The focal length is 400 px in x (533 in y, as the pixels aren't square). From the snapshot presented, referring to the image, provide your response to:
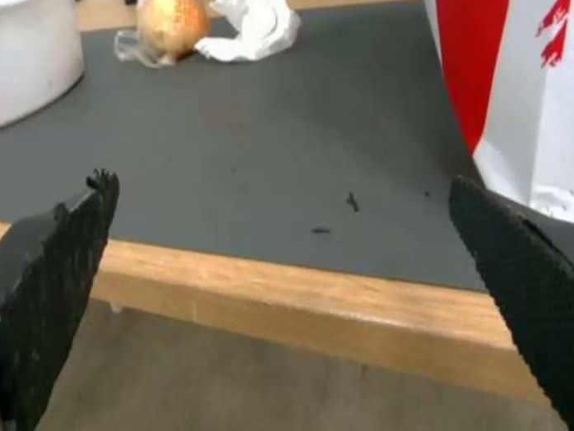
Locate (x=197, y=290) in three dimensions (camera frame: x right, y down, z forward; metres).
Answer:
(-0.049, 0.030, 0.216)

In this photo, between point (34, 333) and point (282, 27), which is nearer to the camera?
point (34, 333)

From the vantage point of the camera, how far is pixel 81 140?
352mm

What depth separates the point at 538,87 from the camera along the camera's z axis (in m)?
0.172

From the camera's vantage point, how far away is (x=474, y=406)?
39.15 inches

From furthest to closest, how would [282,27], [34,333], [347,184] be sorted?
[282,27]
[347,184]
[34,333]

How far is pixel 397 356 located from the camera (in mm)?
195

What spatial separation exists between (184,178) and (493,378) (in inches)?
8.10

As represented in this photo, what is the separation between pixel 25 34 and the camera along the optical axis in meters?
0.374

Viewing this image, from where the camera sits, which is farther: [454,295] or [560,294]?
[454,295]

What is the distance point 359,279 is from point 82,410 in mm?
1116

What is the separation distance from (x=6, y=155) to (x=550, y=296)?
0.416 meters

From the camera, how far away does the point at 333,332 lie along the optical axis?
0.200 m

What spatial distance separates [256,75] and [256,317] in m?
0.241

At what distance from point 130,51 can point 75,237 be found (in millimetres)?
447

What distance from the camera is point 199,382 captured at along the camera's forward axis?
109.9cm

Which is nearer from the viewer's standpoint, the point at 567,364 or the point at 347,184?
the point at 567,364

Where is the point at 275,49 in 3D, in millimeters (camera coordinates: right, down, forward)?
(-13, -137, 434)

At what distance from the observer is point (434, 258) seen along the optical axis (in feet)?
0.677

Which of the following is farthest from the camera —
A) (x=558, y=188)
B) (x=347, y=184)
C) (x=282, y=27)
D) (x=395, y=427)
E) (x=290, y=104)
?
(x=395, y=427)

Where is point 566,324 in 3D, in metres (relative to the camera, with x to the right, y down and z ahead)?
(0.055, 0.016, 0.085)

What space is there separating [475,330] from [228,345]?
1.063 meters

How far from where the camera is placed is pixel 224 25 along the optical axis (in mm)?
559
